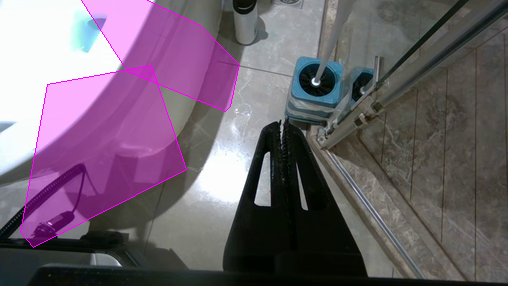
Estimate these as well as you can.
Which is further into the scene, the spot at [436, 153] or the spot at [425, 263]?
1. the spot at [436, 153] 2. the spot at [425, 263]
1
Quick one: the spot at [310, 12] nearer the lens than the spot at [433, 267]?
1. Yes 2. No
2
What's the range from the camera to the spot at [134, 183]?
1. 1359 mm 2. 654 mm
2
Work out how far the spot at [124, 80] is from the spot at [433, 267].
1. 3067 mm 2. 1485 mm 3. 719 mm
3
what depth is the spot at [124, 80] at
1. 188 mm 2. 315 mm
2
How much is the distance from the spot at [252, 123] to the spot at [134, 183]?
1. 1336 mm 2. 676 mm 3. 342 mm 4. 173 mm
3
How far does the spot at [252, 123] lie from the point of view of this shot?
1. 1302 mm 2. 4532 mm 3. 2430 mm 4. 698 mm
4
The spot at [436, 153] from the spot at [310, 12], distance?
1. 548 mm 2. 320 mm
1
